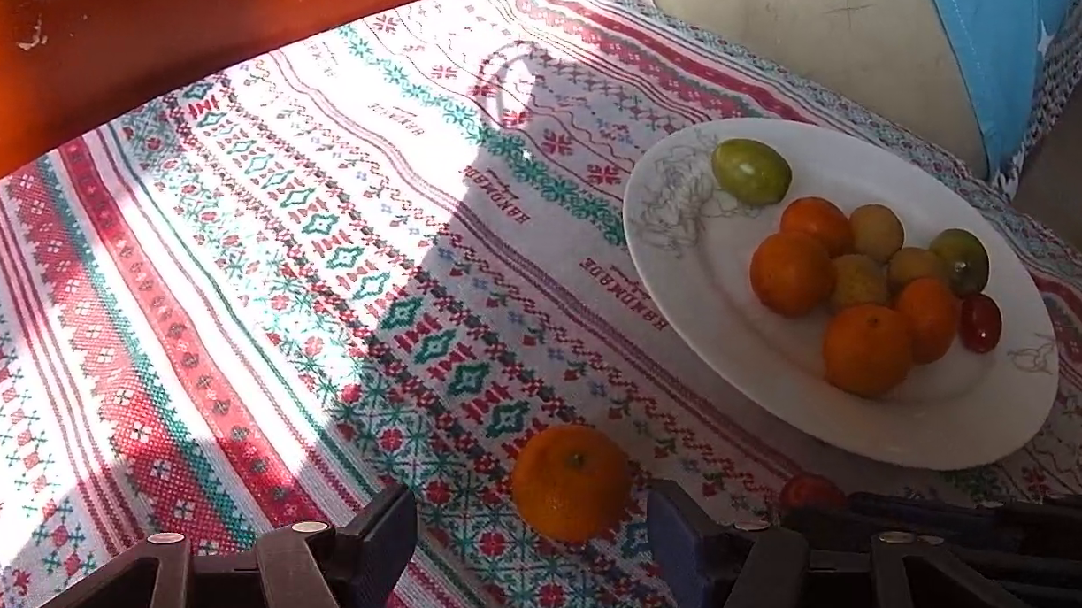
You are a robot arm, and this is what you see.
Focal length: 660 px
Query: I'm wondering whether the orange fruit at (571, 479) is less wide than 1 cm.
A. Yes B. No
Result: B.
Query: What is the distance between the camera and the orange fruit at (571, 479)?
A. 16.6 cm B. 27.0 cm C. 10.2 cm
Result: A.
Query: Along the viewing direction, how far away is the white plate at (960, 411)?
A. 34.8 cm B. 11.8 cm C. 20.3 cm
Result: C.
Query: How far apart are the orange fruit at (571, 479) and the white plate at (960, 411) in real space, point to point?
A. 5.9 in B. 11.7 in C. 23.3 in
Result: A.
